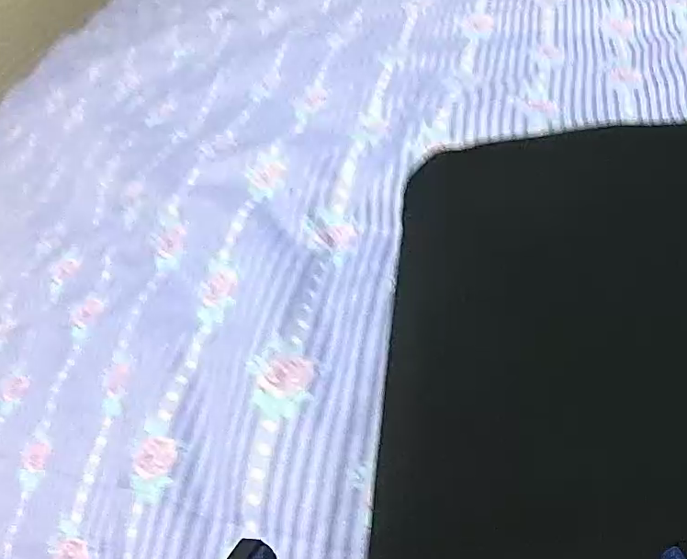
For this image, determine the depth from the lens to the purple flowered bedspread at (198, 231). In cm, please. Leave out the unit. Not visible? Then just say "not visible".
30
